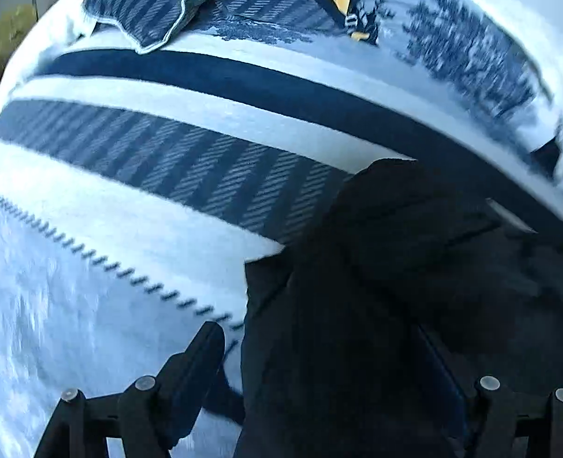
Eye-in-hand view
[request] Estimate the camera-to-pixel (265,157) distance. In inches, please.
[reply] 11.4
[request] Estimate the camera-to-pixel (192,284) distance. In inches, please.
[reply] 8.4
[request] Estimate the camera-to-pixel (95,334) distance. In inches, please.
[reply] 7.0
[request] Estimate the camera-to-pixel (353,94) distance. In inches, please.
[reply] 14.9
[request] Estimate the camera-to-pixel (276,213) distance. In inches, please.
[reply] 10.1
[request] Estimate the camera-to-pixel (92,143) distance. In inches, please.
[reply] 10.8
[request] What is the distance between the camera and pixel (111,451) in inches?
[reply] 5.3
